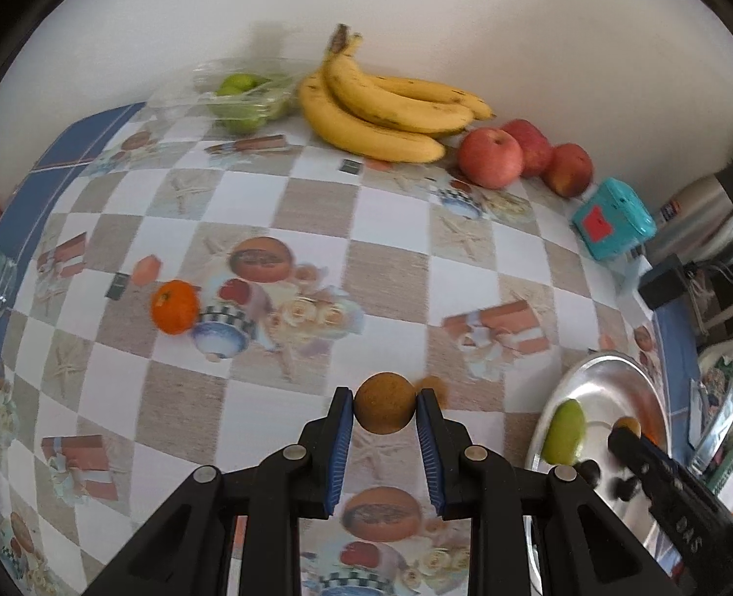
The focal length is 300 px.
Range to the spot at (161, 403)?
16.4 cm
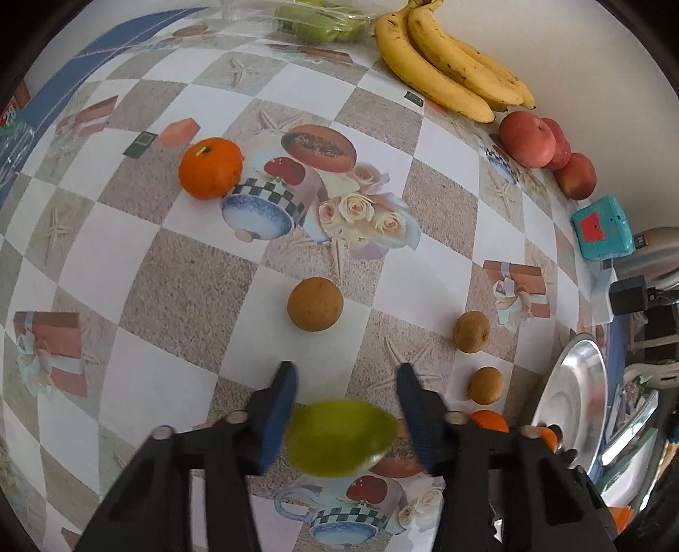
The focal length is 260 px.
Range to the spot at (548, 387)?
14.2 cm
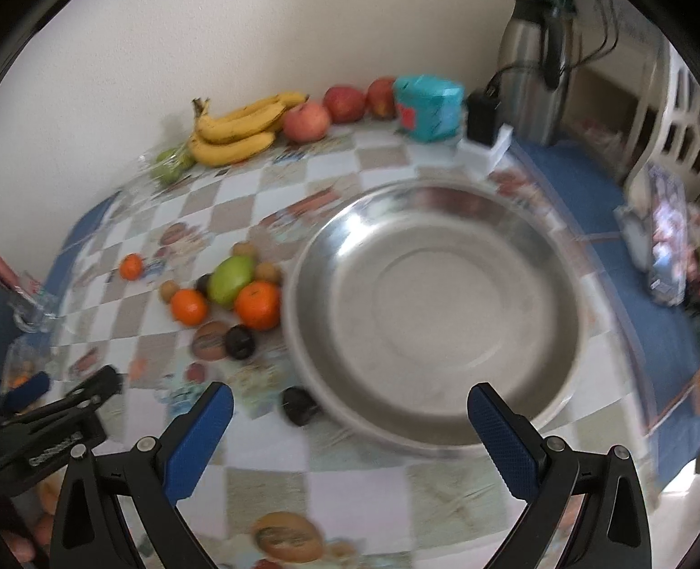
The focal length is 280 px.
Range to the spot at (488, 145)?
27.9 cm
